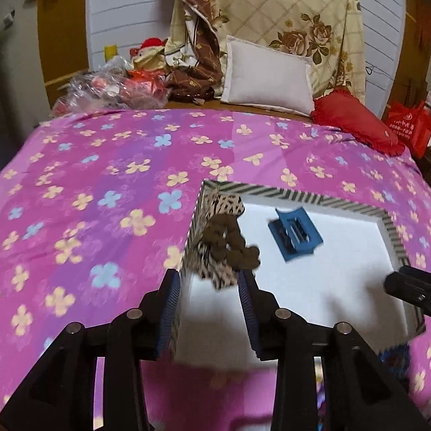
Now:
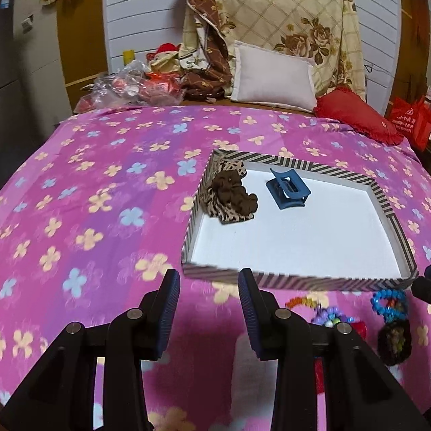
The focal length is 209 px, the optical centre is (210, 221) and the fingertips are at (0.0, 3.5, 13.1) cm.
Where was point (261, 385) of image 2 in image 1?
out of view
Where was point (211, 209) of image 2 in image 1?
[202, 269]
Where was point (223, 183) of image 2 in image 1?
[218, 240]
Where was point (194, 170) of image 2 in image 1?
[179, 205]
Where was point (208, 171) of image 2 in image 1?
[198, 212]
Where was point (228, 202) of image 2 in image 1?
[223, 259]
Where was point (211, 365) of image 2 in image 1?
out of view
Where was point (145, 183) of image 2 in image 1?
[120, 226]
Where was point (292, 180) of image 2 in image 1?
[300, 222]
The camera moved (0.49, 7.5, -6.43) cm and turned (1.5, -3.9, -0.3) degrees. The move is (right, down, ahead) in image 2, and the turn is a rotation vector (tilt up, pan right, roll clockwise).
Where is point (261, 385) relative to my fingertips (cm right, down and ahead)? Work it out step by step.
Same point in image 1: out of view, so can't triangulate
Depth by eye ≈ 12.6 cm
Right of the camera ≈ 4.2 cm
Down from the camera ≈ 13.3 cm
From the fingertips = (right, down, depth) - fingertips = (4.2, 13.3, 12.6) - (0.0, 3.5, 13.1) = (4.2, 9.8, -0.5) cm
If I closed now, would that point be between the fingertips? no
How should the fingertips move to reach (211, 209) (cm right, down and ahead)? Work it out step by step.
Same point in image 1: (202, 269)
Lens distortion: small
Without the rotation = (202, 269) rotated by (-1.5, 3.9, 0.3) degrees = (216, 275)
Parallax in y = 275 - 209 = 66 px
Pixels from centre = 275 - 221 = 54 px
Depth = (focal length · move down - pixels from centre · move ahead) / parallax = (209 · 7.5 - 54 · (-6.43)) / 66 = (1567.5 - (-347.22)) / 66 = 1914.72 / 66 = 29.0 cm
Right of the camera = (x - centre x) · depth / focal length = (211 - 210) · 29.0 / 209 = 0.1 cm
Down from the camera = (y - centre y) · depth / focal length = (209 - 221) · 29.0 / 209 = -1.7 cm
From the fingertips = (right, down, depth) - fingertips = (0.1, -1.7, 29.0) - (0.0, 3.5, 13.1) = (0.1, -5.2, 15.9) cm
If I closed now, would that point be between the fingertips? no
